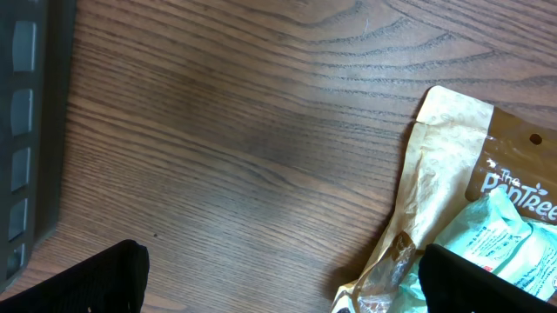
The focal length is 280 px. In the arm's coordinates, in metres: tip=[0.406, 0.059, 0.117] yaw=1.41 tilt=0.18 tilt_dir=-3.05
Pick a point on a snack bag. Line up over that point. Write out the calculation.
Snack bag: at (479, 151)
Going straight down, the gripper lands at: (286, 156)
Gap right in the picture ≈ 0.130 m
Gap up in the picture ≈ 0.011 m
Picture right, in the arm's axes = (cos(yaw), sin(yaw)) = (cos(1.41), sin(1.41)) = (0.160, 0.987)
Picture up, in the arm's axes = (-sin(yaw), cos(yaw)) = (-0.987, 0.160)
Move = gap right × picture right + gap up × picture up = 0.130 × (0.160, 0.987) + 0.011 × (-0.987, 0.160) = (0.010, 0.130) m
Target = tip + move = (0.406, 0.059) + (0.010, 0.130) = (0.416, 0.189) m
Length of the move = √(0.010² + 0.130²) = 0.130 m
Lined up before moving (within 0.02 m)? 0.130 ≥ 0.02, so no
